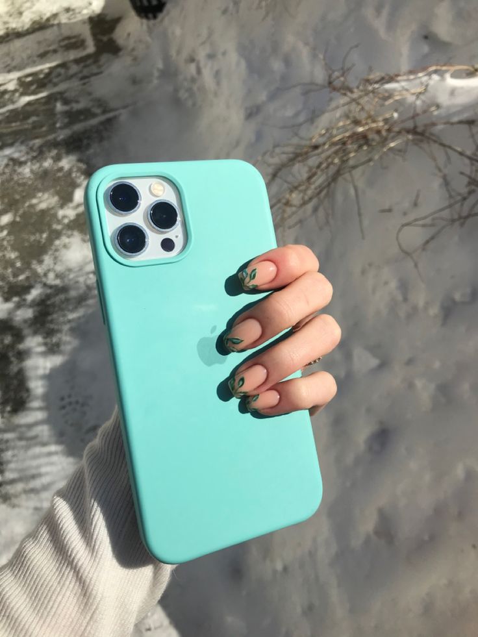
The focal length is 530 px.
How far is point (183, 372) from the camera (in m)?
0.218
